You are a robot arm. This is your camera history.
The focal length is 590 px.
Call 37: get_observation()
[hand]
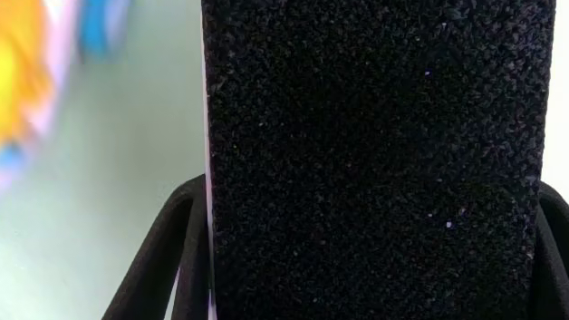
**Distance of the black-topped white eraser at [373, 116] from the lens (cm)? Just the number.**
9.1

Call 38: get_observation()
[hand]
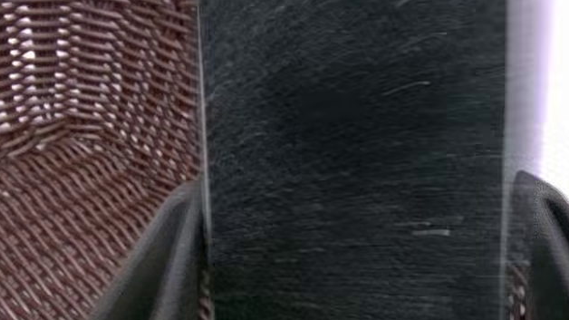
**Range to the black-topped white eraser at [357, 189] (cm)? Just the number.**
9.0

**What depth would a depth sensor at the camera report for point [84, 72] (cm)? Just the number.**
32.0

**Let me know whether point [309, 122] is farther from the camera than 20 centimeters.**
no

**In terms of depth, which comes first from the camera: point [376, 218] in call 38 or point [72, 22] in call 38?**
point [376, 218] in call 38

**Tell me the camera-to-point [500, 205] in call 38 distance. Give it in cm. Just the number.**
9.2

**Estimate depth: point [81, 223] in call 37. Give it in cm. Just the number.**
18.0

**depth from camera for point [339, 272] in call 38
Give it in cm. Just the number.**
9.2

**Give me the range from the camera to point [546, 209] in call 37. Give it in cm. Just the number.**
11.0

